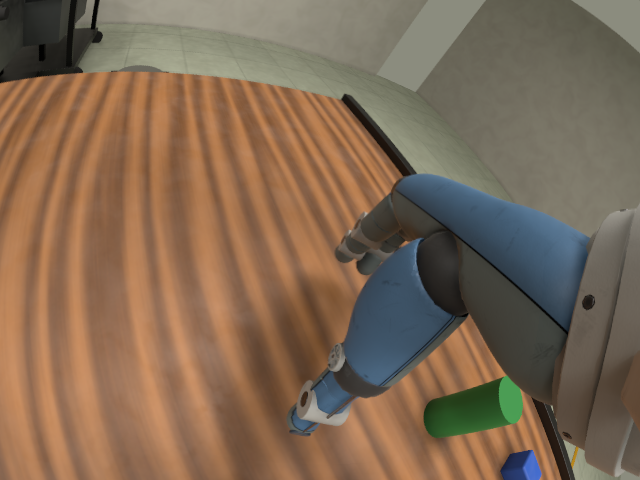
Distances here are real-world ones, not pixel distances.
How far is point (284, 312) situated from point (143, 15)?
418.7 centimetres

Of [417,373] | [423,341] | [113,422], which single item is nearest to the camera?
[423,341]

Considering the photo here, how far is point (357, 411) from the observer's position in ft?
0.938

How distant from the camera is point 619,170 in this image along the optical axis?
281.9cm

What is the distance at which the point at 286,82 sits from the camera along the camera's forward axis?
2.818m

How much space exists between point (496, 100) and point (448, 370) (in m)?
6.152

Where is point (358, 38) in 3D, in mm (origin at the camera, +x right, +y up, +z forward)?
(667, 3489, 4061)

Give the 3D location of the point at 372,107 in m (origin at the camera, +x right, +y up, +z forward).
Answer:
(0.716, 1.807, 3.565)

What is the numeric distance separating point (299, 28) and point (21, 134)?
4.507 metres

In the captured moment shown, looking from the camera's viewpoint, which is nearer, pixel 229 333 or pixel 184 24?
pixel 229 333

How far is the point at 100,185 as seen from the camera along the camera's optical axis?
0.292 m

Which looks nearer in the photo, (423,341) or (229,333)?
(423,341)

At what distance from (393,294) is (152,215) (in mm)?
312

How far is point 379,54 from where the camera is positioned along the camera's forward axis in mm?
4518

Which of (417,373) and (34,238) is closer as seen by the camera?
(34,238)

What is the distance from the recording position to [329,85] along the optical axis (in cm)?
335.8

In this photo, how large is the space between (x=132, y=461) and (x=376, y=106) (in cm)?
420.5

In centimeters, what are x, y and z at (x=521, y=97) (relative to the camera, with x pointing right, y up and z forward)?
(391.8, 277.1, 409.4)

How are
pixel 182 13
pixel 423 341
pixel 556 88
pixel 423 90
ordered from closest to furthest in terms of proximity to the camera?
pixel 423 341
pixel 182 13
pixel 556 88
pixel 423 90

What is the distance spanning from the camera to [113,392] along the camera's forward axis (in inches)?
7.31

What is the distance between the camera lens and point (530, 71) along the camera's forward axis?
3783 millimetres

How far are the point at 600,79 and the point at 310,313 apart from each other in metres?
6.238

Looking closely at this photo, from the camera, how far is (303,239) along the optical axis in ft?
1.325
